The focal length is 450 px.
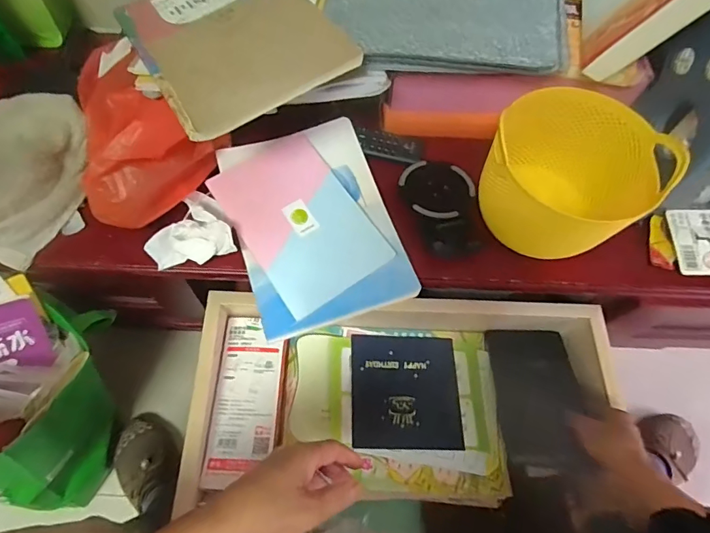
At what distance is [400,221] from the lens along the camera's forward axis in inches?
21.73

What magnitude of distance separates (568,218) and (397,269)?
195 millimetres

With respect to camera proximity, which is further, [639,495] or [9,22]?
[9,22]

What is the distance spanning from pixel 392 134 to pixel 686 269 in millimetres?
385

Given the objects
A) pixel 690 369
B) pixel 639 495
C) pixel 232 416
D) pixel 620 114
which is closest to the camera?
pixel 639 495

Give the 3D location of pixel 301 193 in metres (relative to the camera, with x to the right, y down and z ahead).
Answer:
(-0.068, -0.092, 0.553)

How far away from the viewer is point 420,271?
1.757 ft

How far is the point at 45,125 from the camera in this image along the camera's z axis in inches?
21.16

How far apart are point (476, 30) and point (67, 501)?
2.685 ft

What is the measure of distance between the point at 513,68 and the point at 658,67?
0.630ft

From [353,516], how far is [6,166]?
583mm

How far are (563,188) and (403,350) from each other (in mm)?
304

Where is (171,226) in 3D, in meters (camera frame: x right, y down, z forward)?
(-0.214, -0.047, 0.508)

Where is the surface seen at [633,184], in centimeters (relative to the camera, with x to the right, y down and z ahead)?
(31.9, -9.5, 52.9)

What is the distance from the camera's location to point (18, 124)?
525 mm

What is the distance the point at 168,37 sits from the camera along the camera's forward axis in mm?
458

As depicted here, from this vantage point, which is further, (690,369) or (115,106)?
(690,369)

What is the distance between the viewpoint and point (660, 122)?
0.534 m

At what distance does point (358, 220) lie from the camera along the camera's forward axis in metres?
0.550

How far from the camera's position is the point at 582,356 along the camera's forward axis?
0.615 metres

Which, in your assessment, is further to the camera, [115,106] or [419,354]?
[419,354]

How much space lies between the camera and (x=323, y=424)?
23.64 inches

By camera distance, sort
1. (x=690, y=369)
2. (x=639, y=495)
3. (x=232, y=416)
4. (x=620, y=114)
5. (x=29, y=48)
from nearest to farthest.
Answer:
(x=639, y=495)
(x=620, y=114)
(x=232, y=416)
(x=29, y=48)
(x=690, y=369)
